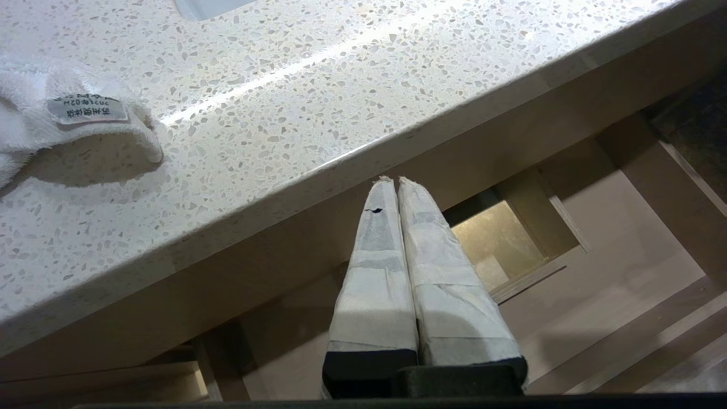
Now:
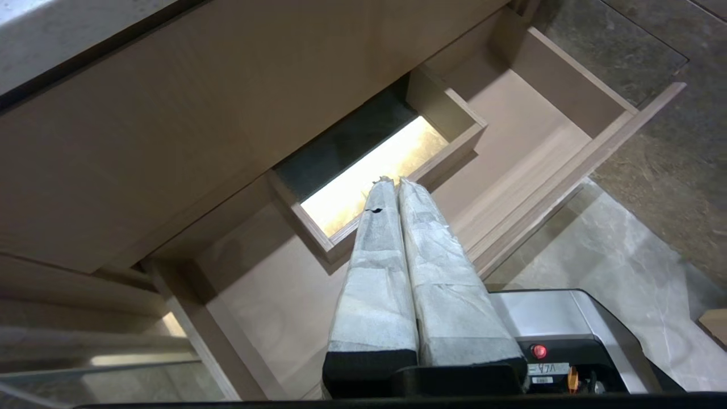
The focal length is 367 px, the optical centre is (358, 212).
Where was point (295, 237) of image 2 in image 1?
hidden
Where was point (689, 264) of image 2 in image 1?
out of view
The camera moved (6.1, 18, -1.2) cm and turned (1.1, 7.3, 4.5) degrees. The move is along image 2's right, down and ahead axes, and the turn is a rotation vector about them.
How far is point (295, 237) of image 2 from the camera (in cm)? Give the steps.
Same point in image 1: hidden, so can't triangulate
Depth ≈ 72.9 cm
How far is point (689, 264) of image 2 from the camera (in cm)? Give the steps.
Same point in image 1: out of view, so can't triangulate
Depth ≈ 96.8 cm
